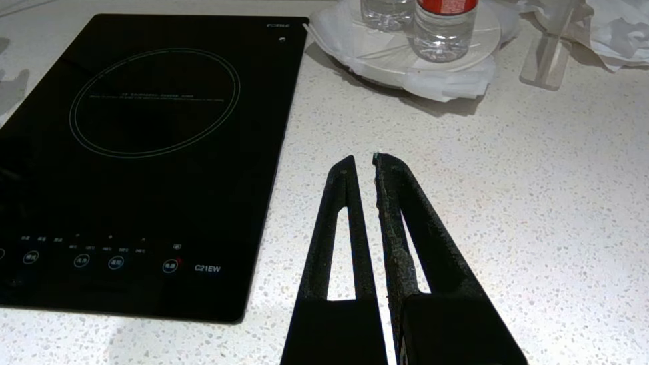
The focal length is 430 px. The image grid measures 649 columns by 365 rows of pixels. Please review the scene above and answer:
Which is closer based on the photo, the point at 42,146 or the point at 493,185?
the point at 493,185

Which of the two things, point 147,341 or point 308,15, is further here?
point 308,15

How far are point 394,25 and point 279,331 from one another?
36.2 centimetres

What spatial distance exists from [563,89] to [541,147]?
0.102 metres

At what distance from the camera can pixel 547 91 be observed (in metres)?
0.468

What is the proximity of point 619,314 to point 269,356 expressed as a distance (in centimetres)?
25.9

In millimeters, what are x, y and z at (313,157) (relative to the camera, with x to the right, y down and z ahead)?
(-11, -25, 421)

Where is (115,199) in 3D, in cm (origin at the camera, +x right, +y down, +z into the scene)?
(-18.9, 1.6, 39.4)

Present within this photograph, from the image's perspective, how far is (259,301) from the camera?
13.03 inches

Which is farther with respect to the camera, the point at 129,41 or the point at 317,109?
the point at 129,41

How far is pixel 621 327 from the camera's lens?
305 millimetres

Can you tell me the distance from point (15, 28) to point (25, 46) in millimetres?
54

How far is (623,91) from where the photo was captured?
18.26 inches

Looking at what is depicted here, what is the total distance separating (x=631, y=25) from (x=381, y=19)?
28.7cm

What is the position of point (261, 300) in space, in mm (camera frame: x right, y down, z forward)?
(-48, 90, 332)

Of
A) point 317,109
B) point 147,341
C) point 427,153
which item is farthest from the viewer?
point 317,109

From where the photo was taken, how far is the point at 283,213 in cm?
38.0

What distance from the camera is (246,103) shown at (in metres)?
0.470

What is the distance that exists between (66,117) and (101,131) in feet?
0.177

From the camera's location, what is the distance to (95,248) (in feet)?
1.191

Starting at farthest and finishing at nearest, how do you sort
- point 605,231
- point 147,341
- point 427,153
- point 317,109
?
point 317,109
point 427,153
point 605,231
point 147,341

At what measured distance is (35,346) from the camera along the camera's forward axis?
1.043 feet

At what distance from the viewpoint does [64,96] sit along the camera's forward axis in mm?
493
